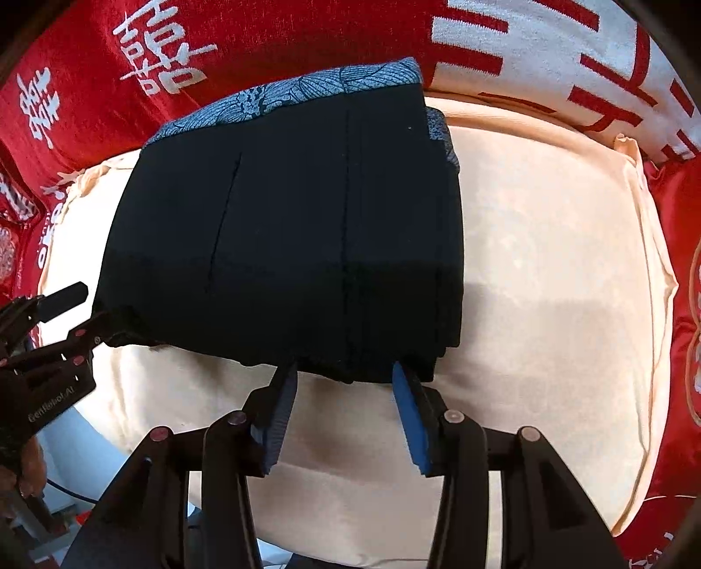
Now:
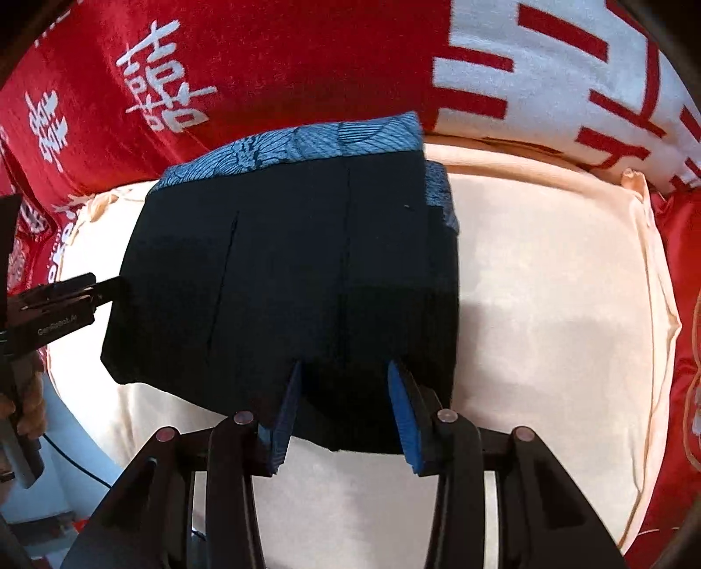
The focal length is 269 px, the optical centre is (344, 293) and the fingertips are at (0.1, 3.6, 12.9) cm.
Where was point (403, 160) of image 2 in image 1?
[404, 93]
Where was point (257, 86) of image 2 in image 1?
[258, 42]
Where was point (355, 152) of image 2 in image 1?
[357, 88]
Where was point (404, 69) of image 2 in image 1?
[403, 25]
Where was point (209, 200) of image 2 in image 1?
[209, 150]
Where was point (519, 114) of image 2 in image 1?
[513, 71]
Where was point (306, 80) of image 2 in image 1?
[307, 36]
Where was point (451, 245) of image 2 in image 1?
[453, 183]
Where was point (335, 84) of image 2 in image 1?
[335, 39]
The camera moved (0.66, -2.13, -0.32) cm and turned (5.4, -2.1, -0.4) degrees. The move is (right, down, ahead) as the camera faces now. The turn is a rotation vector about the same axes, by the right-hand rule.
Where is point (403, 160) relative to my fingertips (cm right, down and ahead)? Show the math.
Same point in image 1: (404, 93)
Lens distortion: too large to triangulate
Depth by eye ≈ 12.3 cm
Right of the camera ≈ 3.0 cm
Down from the camera ≈ -6.8 cm
From the fingertips = (right, down, depth) - fingertips = (3.0, -6.8, 12.3) - (0.1, 3.6, 12.9) = (2.9, -10.4, -0.6) cm
Would closing now pinch that exact spot? no
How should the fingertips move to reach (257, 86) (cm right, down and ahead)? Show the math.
Same point in image 1: (258, 42)
Lens distortion: too large to triangulate
Depth by eye ≈ 15.1 cm
Right of the camera ≈ -6.7 cm
Down from the camera ≈ -15.8 cm
From the fingertips = (right, down, depth) - fingertips = (-6.7, -15.8, 15.1) - (0.1, 3.6, 12.9) = (-6.8, -19.4, 2.2) cm
Would closing now pinch that exact spot? no
